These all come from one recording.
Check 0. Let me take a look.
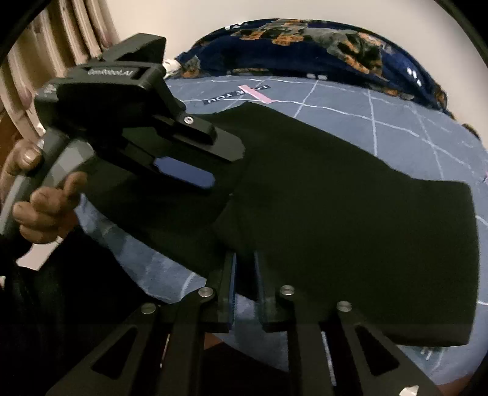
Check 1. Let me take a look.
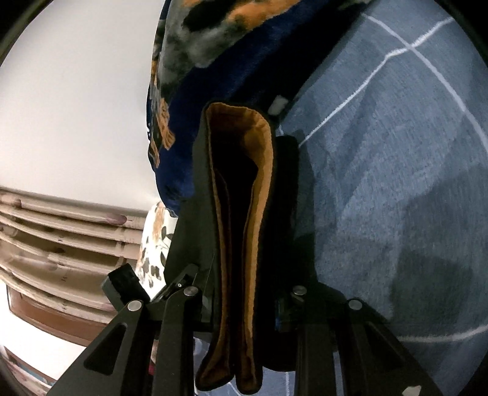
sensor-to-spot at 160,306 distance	7.2 centimetres.
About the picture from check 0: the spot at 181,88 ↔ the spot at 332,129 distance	44.6 centimetres.
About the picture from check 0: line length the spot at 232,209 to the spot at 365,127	23.9 centimetres.
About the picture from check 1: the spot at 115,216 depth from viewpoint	94.4 centimetres.
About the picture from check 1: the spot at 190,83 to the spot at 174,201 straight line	27.3 centimetres.
